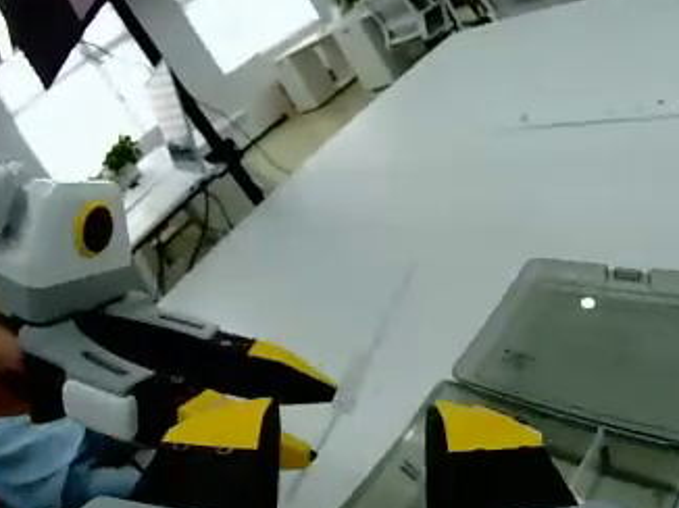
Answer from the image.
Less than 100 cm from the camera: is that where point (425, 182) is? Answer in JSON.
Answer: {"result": true}
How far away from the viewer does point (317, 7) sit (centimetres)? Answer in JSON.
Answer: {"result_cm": 522.4}
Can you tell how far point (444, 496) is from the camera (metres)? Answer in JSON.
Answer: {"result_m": 0.075}
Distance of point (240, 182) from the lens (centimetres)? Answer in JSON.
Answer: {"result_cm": 102.8}
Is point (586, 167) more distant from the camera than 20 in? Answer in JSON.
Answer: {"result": false}
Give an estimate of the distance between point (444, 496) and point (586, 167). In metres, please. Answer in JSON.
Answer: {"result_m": 0.412}
